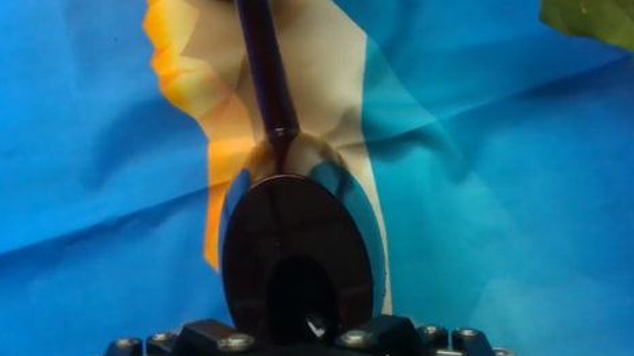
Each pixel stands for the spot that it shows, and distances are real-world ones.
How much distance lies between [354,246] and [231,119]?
187 millimetres

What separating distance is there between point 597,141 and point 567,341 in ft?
0.469

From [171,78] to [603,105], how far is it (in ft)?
1.025

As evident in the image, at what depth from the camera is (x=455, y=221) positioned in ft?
1.461

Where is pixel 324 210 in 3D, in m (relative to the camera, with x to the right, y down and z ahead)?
(0.004, 0.016, 0.295)

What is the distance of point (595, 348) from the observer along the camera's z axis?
17.31 inches

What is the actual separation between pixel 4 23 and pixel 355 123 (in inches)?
10.74

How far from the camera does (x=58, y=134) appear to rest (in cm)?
45.2

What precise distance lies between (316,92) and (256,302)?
0.594 ft

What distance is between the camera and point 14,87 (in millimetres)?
454

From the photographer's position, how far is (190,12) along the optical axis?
1.486 ft

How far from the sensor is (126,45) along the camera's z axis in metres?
0.454

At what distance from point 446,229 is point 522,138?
0.086 m

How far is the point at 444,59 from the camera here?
44.6cm

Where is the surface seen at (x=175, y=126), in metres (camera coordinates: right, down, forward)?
(-0.104, -0.038, 0.450)

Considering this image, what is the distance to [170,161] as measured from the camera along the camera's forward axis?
1.475 ft

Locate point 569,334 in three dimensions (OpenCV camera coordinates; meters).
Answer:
(0.176, 0.109, 0.440)

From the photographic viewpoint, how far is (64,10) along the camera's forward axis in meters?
0.457
